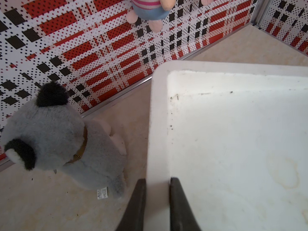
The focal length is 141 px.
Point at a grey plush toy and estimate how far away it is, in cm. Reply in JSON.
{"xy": [58, 139], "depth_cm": 22.0}
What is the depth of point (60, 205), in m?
0.34
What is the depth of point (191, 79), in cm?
14.0
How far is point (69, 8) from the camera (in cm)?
28.5
